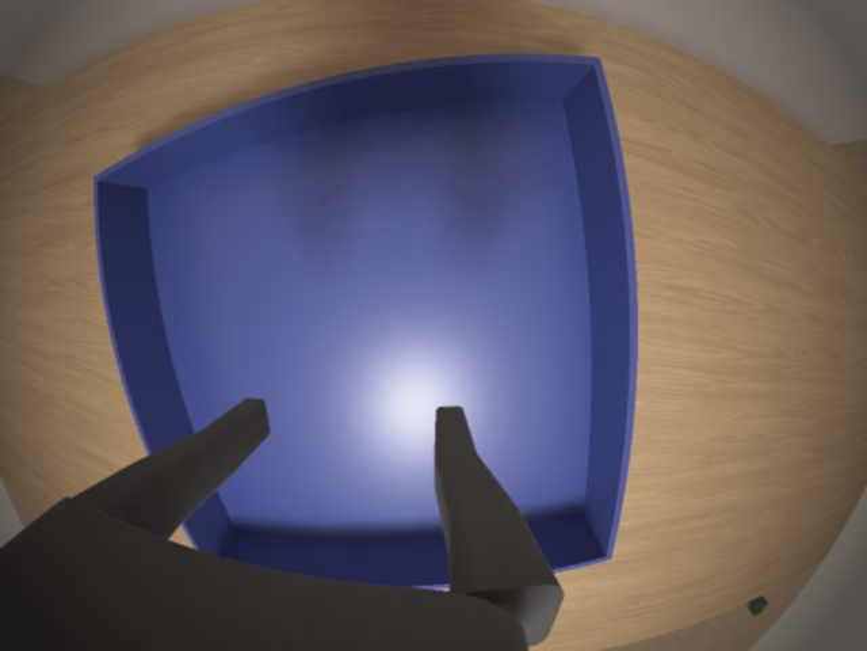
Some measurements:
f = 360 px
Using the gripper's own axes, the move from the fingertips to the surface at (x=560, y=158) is 0.108 m to the right, 0.122 m up and 0.105 m forward.
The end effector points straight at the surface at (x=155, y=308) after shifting 0.182 m to the left and 0.029 m up.
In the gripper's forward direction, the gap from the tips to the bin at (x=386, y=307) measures 0.106 m.
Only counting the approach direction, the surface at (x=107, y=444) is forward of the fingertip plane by 0.110 m.
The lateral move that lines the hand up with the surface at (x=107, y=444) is 0.317 m to the left.
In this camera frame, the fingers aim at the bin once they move up.
